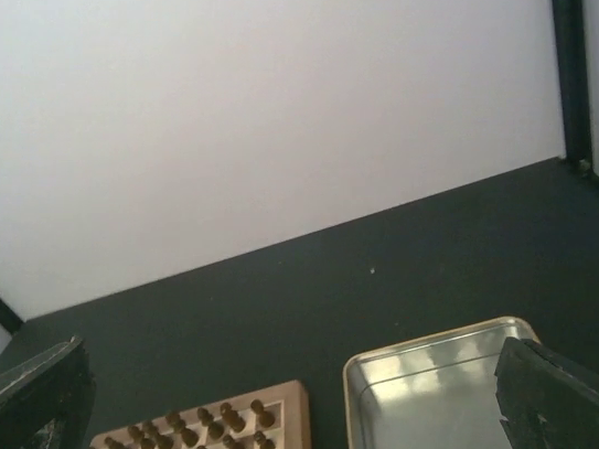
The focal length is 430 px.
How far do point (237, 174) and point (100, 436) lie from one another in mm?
445

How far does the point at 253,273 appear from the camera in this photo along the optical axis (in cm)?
75.5

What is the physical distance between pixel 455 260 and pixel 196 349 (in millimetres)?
395

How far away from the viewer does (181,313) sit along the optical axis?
29.12 inches

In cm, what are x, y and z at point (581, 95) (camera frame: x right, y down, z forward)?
(41.3, -18.9, 63.8)

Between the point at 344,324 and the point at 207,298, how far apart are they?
0.905ft

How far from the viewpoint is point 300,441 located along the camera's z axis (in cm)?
43.6

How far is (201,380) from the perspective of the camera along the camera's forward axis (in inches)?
23.43

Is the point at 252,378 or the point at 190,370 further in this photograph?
the point at 190,370

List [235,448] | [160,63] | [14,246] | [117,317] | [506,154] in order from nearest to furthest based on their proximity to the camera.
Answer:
[235,448] < [160,63] < [506,154] < [117,317] < [14,246]

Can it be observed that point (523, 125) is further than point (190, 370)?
Yes

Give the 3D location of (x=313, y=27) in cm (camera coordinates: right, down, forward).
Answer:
(2.1, -28.8, 62.3)

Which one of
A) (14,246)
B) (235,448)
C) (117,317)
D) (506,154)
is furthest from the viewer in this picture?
(14,246)

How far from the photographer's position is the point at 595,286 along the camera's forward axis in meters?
0.481

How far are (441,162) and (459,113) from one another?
0.287ft

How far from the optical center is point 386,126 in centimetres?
70.3

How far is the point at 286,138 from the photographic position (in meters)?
0.722

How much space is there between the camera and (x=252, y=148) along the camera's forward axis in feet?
2.409

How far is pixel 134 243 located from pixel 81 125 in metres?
0.253

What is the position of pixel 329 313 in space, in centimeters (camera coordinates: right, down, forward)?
(4.1, 12.3, 60.2)

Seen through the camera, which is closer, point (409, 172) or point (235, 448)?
point (235, 448)

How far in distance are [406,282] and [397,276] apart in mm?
20

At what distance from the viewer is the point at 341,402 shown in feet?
1.590
